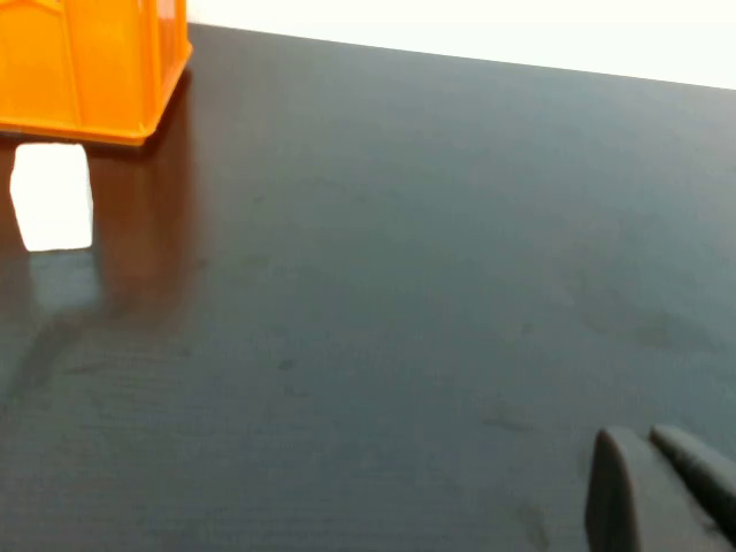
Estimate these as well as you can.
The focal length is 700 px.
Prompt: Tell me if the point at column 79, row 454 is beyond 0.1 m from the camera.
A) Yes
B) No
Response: A

